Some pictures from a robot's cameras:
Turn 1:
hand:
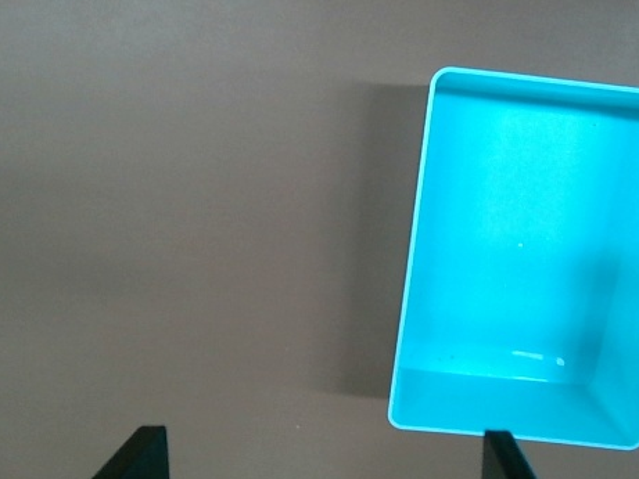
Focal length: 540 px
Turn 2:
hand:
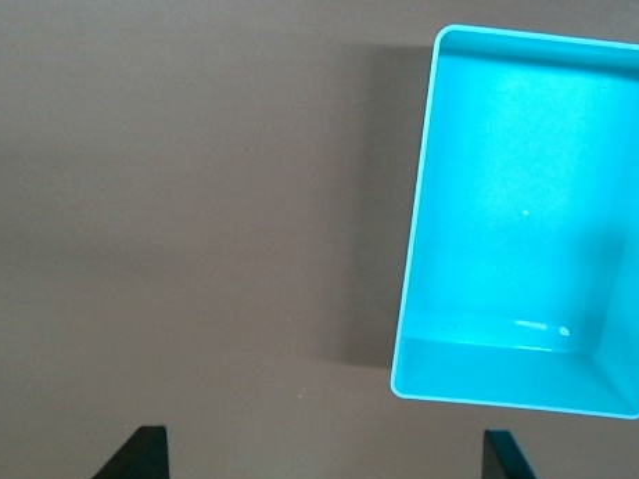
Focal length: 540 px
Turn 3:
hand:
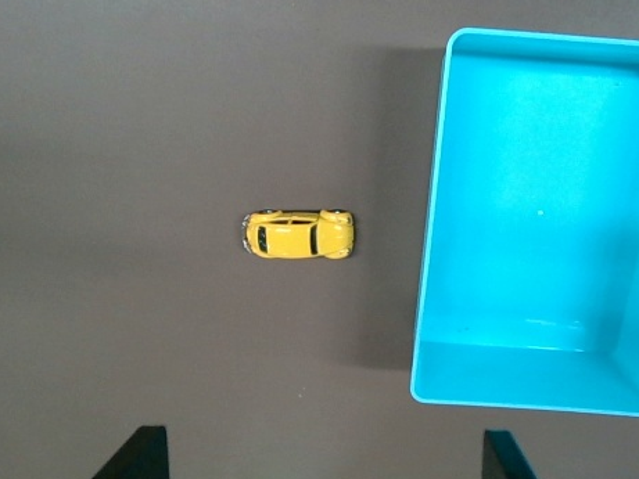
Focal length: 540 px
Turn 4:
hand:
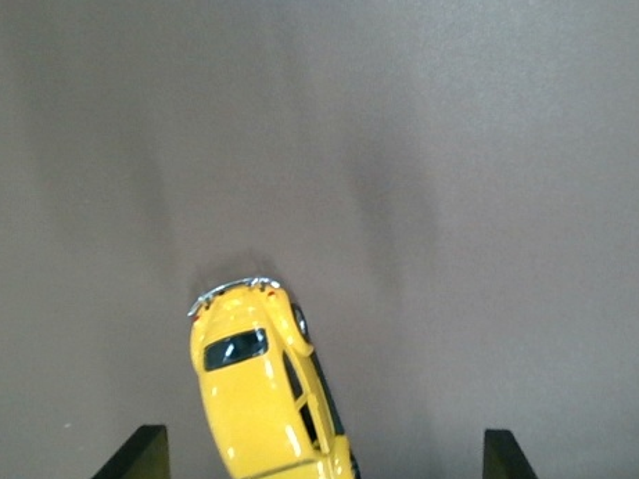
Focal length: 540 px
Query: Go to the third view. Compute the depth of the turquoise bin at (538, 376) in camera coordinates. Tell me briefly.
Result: Roughly 50.7 cm from the viewpoint.
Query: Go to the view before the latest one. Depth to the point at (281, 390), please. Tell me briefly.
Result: Its depth is about 61.0 cm.
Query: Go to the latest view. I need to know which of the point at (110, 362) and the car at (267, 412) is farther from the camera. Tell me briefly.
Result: I think the point at (110, 362).
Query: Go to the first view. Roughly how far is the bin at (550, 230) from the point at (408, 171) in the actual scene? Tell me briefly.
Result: About 15.9 cm.
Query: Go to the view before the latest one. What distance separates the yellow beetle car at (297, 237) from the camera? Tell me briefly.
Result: 51.7 cm or so.
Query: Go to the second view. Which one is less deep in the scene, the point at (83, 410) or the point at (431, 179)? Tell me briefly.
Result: The point at (431, 179), it seems.
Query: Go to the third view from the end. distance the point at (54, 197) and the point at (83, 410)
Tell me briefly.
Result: Close to 25.5 cm.
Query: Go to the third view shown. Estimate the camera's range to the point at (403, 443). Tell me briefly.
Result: I'd estimate 61.5 cm.
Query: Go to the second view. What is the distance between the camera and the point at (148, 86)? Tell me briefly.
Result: Its depth is about 53.0 cm.
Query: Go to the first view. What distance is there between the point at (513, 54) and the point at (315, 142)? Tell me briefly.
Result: Best guess: 20.7 cm.
